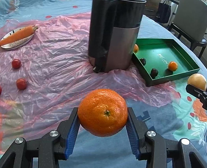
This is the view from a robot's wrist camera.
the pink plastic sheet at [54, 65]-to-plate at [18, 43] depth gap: 54 millimetres.
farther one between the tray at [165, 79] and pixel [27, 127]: The tray at [165, 79].
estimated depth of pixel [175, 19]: 1042 millimetres.
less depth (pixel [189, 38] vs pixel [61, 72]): Pixel [61, 72].
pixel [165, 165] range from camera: 48 millimetres.
